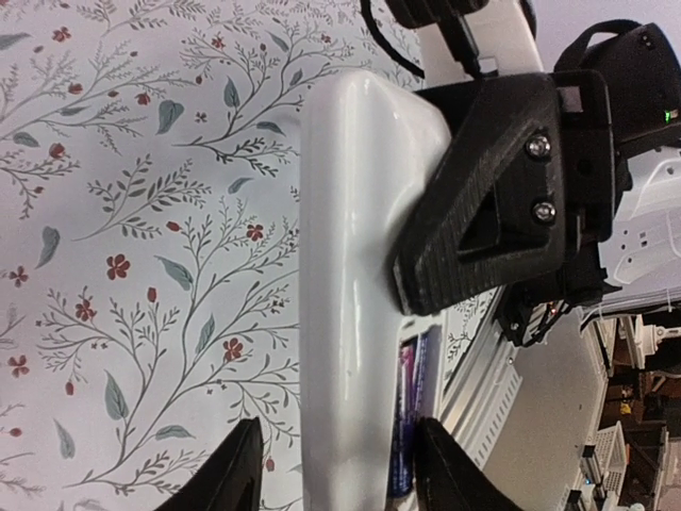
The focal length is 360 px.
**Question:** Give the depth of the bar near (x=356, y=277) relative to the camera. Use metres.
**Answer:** About 0.070 metres.

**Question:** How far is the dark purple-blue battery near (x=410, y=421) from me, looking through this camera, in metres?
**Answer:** Estimated at 0.085 metres.

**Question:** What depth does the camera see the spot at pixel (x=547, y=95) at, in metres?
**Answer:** Maybe 0.091 metres.

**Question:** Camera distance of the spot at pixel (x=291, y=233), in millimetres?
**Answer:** About 287 millimetres.

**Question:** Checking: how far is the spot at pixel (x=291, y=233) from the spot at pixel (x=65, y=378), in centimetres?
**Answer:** I get 19.7 centimetres.

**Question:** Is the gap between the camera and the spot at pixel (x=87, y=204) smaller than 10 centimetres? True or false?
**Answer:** False

